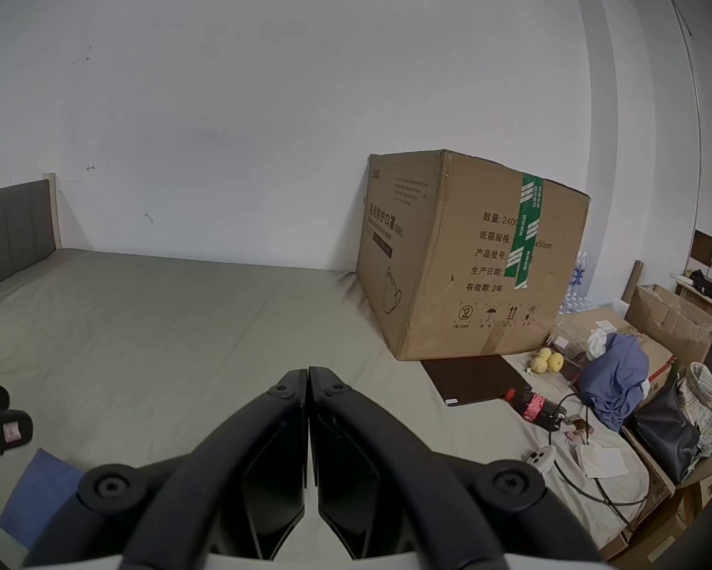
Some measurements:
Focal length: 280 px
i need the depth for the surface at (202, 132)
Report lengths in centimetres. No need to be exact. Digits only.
87

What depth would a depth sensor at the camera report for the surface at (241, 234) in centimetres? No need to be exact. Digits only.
108

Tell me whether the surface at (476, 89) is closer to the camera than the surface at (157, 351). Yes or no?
No

